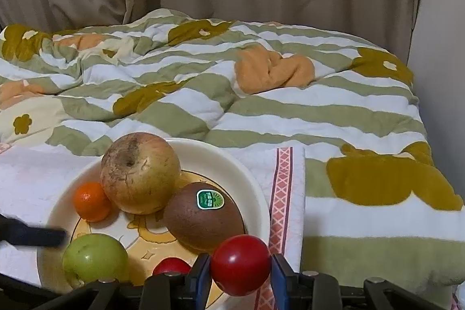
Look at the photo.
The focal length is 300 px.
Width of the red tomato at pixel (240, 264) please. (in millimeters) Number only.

30

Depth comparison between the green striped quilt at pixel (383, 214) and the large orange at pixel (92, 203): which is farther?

green striped quilt

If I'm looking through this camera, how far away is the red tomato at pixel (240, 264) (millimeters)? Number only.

133

